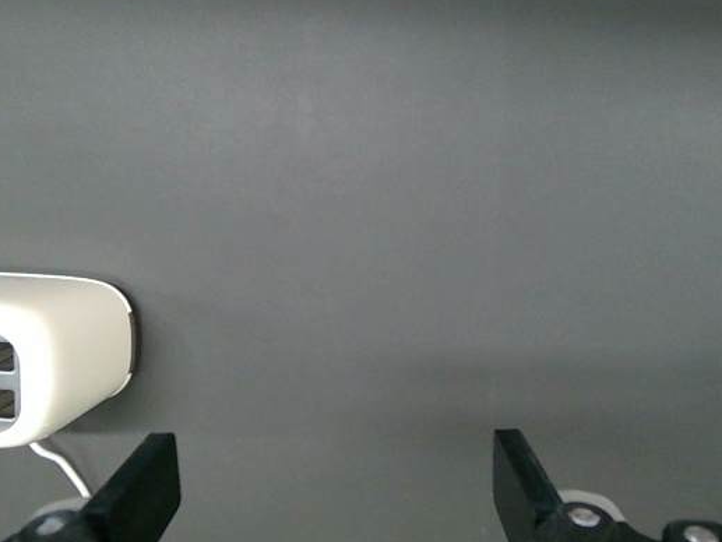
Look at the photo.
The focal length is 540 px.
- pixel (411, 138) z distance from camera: 58 centimeters.
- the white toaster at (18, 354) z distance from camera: 45 centimeters.
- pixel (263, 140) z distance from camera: 59 centimeters.
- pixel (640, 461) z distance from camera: 60 centimeters.
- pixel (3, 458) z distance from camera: 64 centimeters.
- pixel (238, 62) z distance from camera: 58 centimeters.
